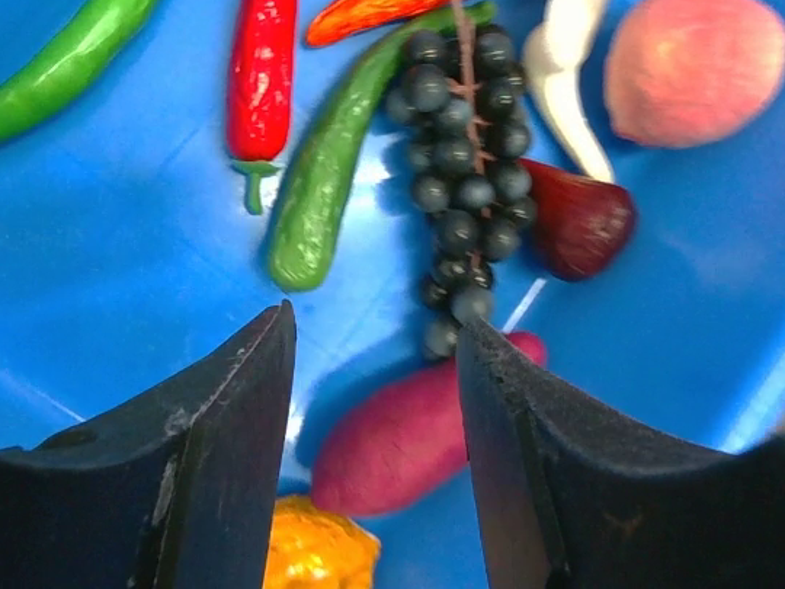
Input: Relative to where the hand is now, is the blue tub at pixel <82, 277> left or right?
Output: left
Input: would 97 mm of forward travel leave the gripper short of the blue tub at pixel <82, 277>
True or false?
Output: false
